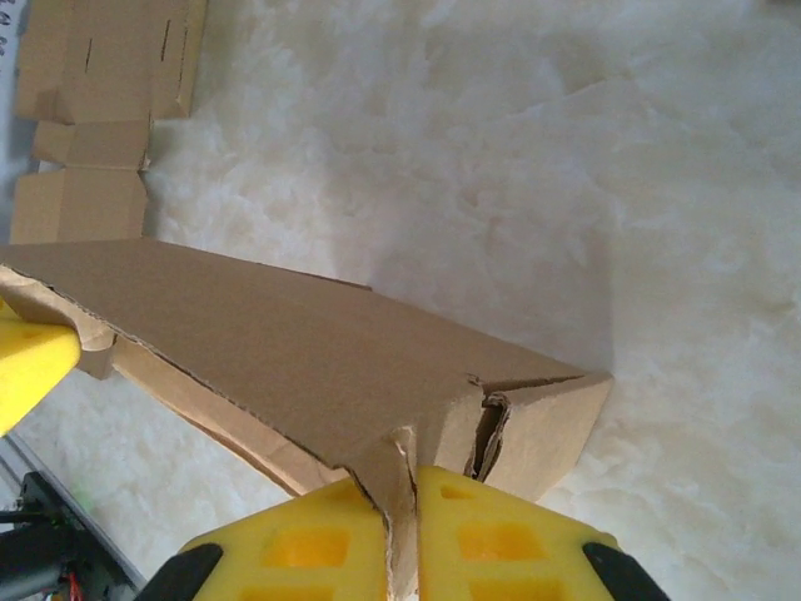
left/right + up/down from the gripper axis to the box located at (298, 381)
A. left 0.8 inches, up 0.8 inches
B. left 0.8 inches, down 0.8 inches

A

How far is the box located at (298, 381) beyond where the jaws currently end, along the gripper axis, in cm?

0.6 centimetres

